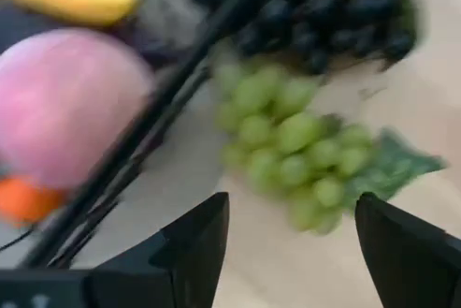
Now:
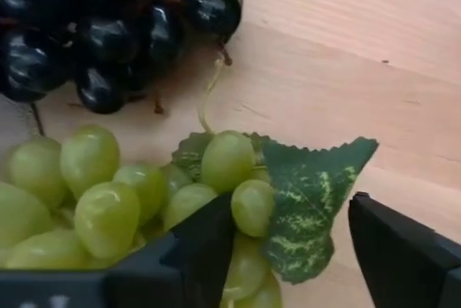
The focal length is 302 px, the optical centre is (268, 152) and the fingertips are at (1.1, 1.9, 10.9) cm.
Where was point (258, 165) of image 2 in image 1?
[370, 145]
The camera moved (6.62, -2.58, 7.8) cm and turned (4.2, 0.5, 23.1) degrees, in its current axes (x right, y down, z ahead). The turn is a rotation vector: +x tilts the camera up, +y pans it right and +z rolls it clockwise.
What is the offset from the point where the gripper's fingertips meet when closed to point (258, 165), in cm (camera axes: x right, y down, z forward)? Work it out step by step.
In image 1: (370, 145)
Lens distortion: small
Without the rotation = (370, 145) rotated by (-4.2, -0.5, -23.1) degrees = (360, 128)
Shift in x = 360 − 258 = 102 px
Pixels from centre = 360 − 268 = 92 px
Depth = (focal length × move right − pixels from centre × move ahead) ÷ shift = (302 × 6.62 − 92 × 7.8) ÷ 102 = (1999.24 − 717.6) ÷ 102 = 1281.64 ÷ 102 = 12.6 cm
Right of the camera = (x − centre x) × depth ÷ focal length = (258 − 268) × 12.6 ÷ 302 = -0.4 cm
Down from the camera = (y − centre y) × depth ÷ focal length = (165 − 152) × 12.6 ÷ 302 = 0.5 cm
Offset = (right, down, depth) − fingertips = (-0.4, 0.5, 12.6) − (1.1, 1.9, 10.9) = (-1.5, -1.4, 1.7) cm
Between the fingers? no
